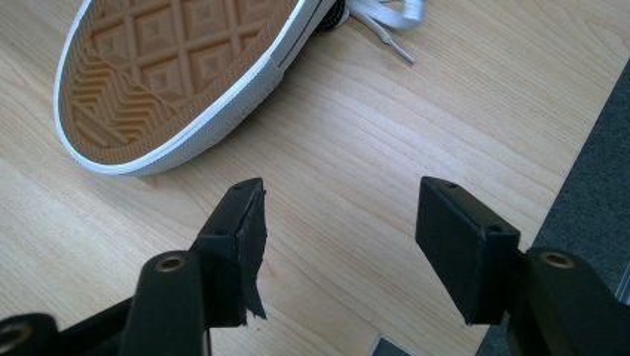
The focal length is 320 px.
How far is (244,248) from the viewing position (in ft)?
0.246

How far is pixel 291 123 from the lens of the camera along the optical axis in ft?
0.607

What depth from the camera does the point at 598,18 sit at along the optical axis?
0.202m

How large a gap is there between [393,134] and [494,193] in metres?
0.063

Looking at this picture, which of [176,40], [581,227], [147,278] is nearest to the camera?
[147,278]

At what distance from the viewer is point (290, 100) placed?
18.9 cm

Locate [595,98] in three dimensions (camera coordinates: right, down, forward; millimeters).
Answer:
(165, -47, 189)

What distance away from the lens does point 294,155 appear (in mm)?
180

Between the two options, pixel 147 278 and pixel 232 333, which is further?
pixel 232 333

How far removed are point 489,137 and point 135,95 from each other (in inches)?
7.21

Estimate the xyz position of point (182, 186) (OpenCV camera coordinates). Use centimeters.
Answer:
(-7.2, 0.5, 17.6)

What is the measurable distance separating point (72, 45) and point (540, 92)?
250 millimetres

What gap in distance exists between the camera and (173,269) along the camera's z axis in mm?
66

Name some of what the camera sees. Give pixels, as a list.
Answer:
- loose white lace (387,18)

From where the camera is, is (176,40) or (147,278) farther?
(176,40)

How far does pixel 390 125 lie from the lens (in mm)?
185

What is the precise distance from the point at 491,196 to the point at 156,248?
0.590ft

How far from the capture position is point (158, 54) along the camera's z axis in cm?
14.0
